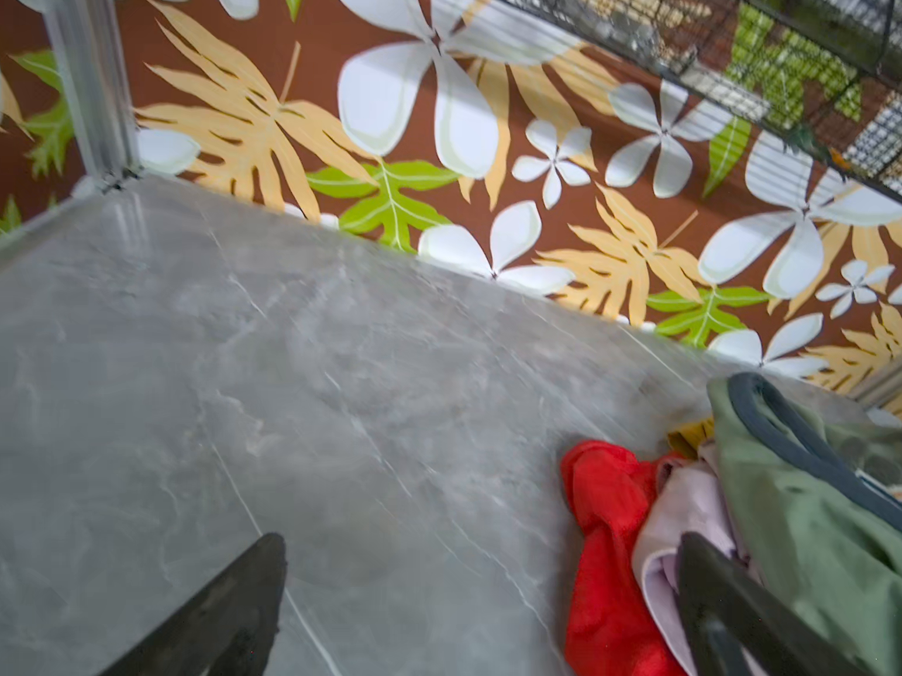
From the hand camera, give the red cloth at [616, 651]'s vertical offset from the gripper centerline. No need to be exact. Tell me briefly. -> Approximately 0.17 metres down.
Is the red cloth beyond where the jaws end up after a 0.03 metres advance along their pointing direction? -> Yes.
Does the red cloth lie left or right of the jaws? Answer in a sentence. -> For the red cloth, it's right.
